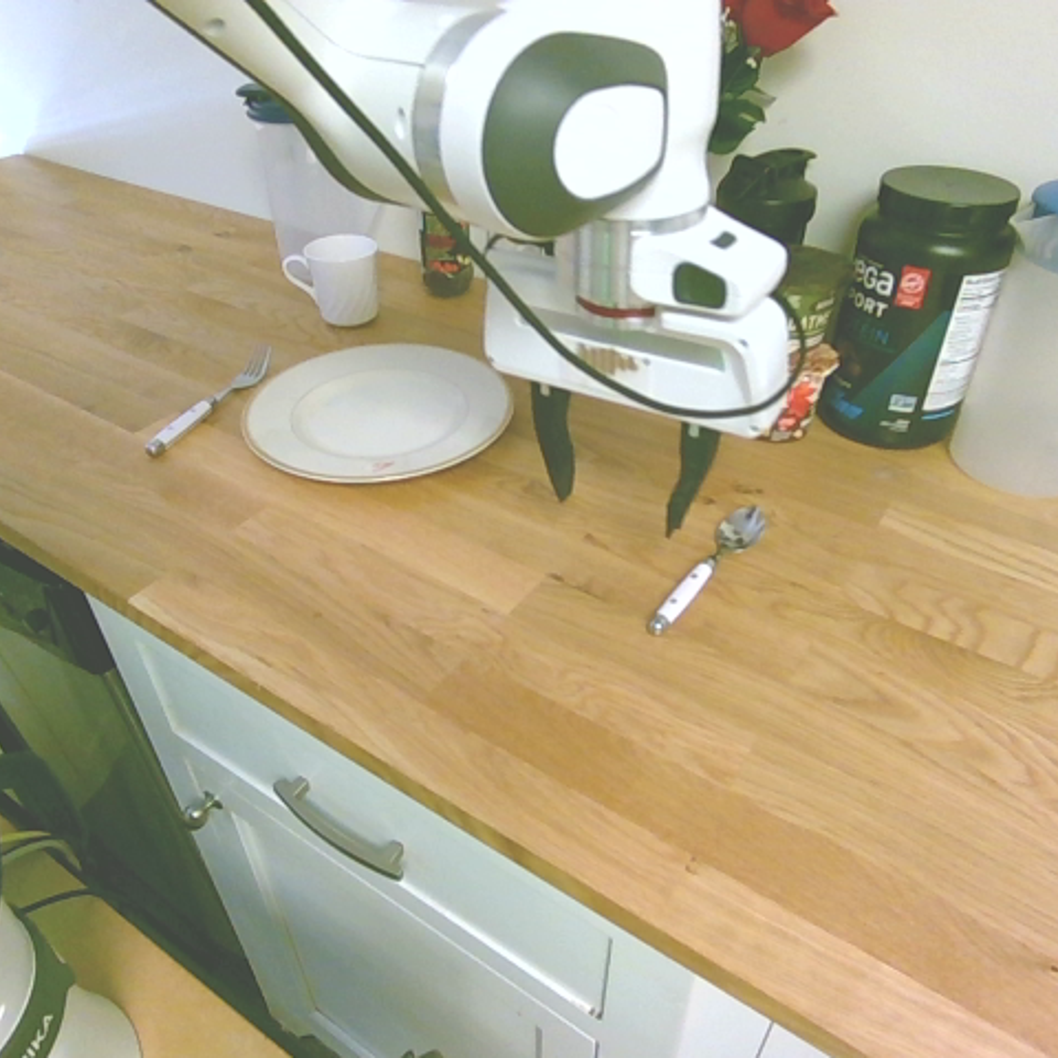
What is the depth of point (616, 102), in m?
0.370
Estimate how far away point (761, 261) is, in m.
0.464
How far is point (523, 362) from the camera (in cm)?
57.3
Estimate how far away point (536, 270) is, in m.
0.531
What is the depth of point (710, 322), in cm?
47.4
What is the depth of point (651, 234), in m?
0.457
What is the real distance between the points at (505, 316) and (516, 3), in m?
0.207
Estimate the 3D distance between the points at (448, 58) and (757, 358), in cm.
21.7
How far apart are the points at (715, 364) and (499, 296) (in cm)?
14.8
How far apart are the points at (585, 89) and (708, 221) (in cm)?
14.2
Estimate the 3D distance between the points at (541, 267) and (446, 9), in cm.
16.3
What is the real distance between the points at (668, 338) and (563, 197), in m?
0.149
